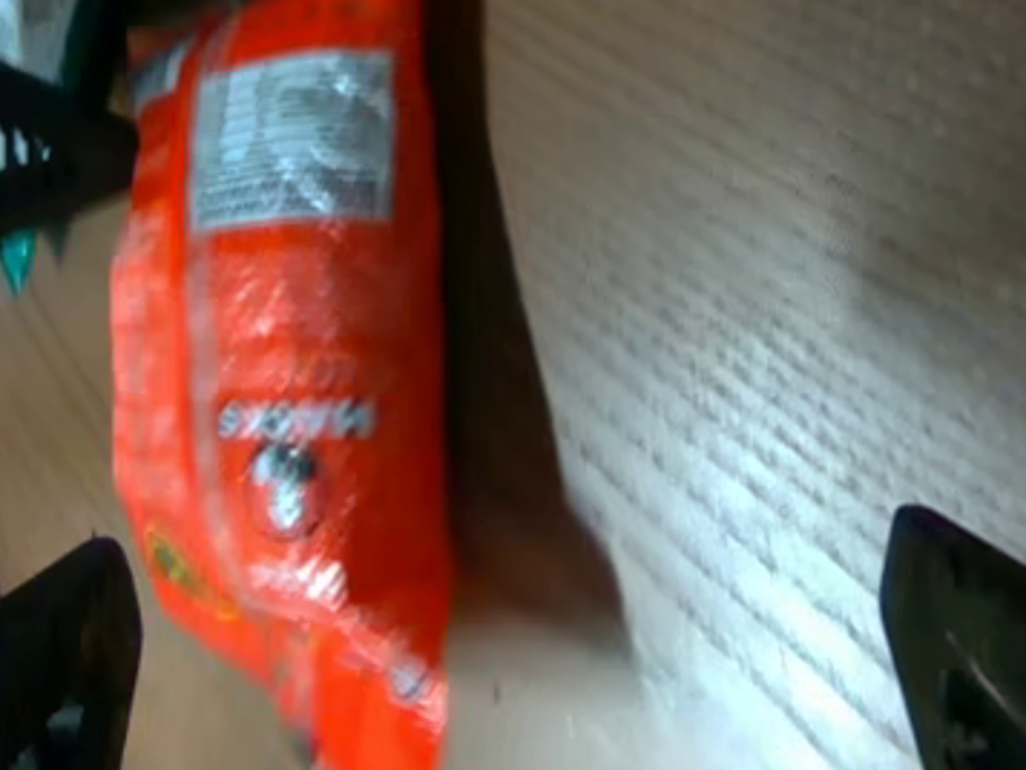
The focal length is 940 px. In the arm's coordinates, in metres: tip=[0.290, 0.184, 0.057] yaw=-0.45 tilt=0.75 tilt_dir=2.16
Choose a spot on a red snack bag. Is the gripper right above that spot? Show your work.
Red snack bag: at (274, 277)
Where the gripper would land: (763, 457)
Error right in the image: about -0.078 m
Error up in the image: about 0.027 m
Image right, in the arm's axes = (cos(yaw), sin(yaw)) = (cos(-0.45), sin(-0.45)) = (0.900, -0.435)
Image up, in the arm's axes = (-sin(yaw), cos(yaw)) = (0.435, 0.900)
Move = error right * image right + error up * image up = -0.078 * (0.900, -0.435) + 0.027 * (0.435, 0.900) = (-0.058, 0.058) m
New position = tip + move = (0.290, 0.184) + (-0.058, 0.058) = (0.232, 0.242) m
Length of the move = sqrt((-0.058)^2 + 0.058^2) = 0.082 m
Lined up (within 0.02 m)? 0.082 >= 0.02, so no
